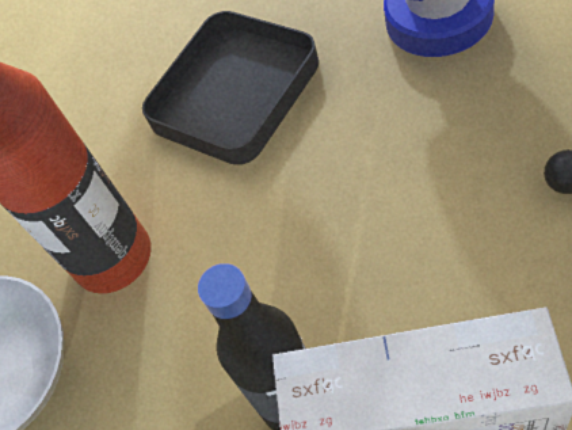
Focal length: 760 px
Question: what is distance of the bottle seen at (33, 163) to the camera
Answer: About 58.3 centimeters

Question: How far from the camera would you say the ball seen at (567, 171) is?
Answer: About 68.1 centimeters

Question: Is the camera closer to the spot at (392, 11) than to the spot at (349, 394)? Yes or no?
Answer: No

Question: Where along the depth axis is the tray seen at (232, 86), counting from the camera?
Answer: About 86.1 centimeters

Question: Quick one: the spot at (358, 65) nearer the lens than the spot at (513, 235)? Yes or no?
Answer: No

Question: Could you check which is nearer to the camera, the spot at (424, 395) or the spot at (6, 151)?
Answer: The spot at (424, 395)

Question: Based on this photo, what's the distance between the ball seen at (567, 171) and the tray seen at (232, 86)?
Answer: About 37.1 centimeters

